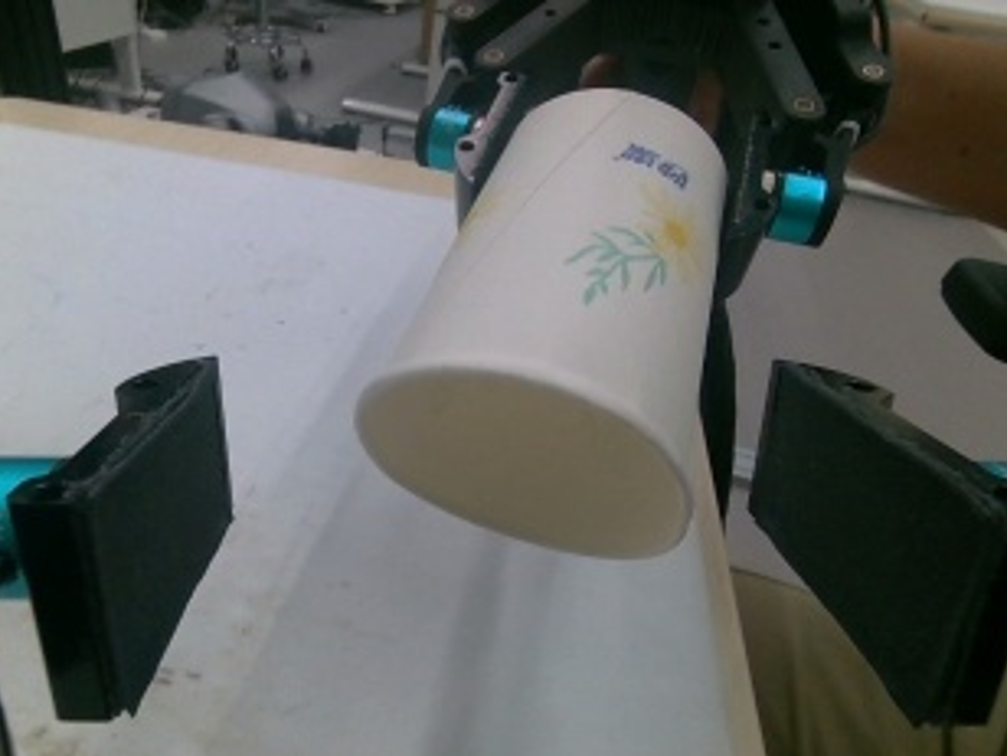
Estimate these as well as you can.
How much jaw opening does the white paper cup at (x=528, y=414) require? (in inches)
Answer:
2.0 inches
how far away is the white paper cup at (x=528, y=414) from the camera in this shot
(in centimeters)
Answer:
11.0 centimeters
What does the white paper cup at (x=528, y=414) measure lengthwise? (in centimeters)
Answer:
9.0 centimeters
